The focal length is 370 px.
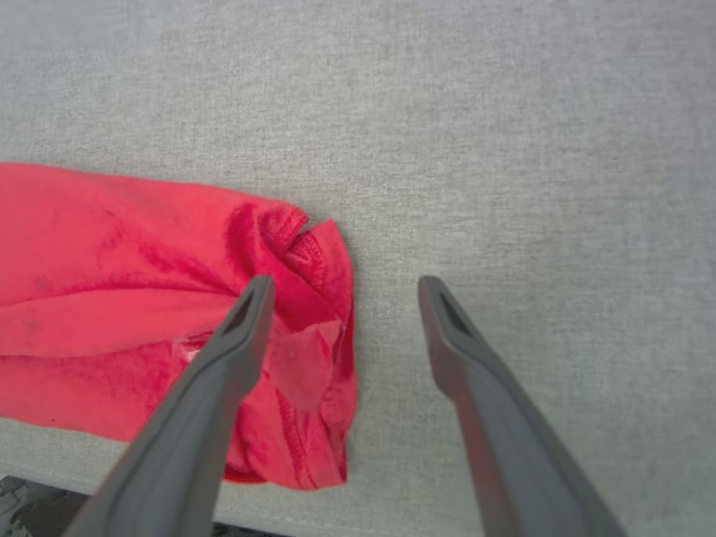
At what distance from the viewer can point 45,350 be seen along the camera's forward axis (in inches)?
6.31

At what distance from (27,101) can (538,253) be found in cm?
29.3

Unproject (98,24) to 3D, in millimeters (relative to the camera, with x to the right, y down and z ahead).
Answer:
(-156, -147, 205)

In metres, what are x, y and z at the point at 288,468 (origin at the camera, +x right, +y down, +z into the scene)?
(-0.029, 0.083, 0.150)

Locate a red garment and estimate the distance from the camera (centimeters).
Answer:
[52, 262], 16.9 centimeters

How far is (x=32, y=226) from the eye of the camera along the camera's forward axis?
17.3cm

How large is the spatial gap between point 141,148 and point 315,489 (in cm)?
18.2

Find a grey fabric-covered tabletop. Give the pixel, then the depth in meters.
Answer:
[575, 148], 0.149 meters

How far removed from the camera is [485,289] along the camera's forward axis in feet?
0.488

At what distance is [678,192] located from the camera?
0.466 feet

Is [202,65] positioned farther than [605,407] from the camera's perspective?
Yes

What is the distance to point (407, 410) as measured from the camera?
0.150 meters

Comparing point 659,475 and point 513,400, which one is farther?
point 659,475

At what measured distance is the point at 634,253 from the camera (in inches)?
5.60

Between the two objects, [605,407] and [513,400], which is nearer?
[513,400]

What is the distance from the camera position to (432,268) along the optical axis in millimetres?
152

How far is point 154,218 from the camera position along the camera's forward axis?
154 mm

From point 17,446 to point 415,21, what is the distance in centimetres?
31.2

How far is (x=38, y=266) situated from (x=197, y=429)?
0.172m
